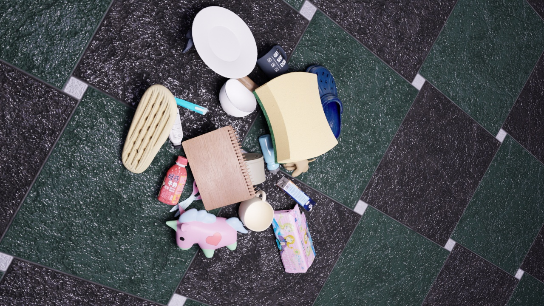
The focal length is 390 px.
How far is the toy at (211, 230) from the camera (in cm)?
116.0
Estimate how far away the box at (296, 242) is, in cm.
132.4
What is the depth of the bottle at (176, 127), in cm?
110.6
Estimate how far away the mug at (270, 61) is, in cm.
116.6
